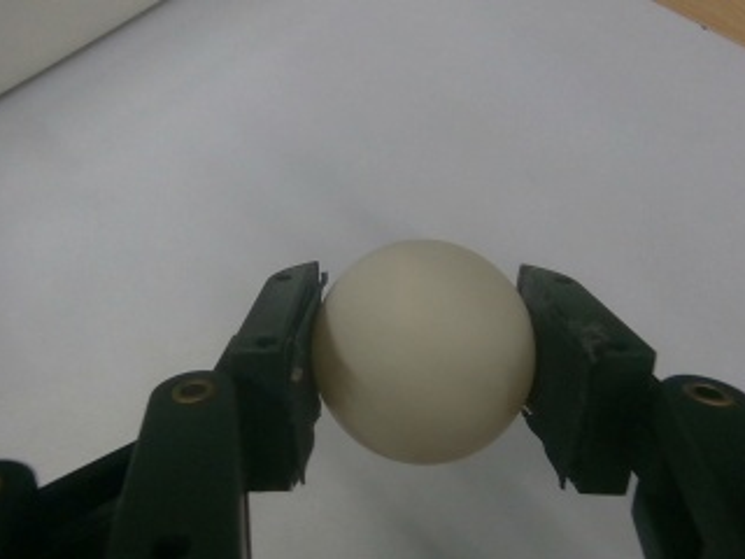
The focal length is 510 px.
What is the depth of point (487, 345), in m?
0.08
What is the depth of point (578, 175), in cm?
22.3
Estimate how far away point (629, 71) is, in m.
0.25
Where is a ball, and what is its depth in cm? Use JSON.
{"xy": [424, 343], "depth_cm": 7.7}
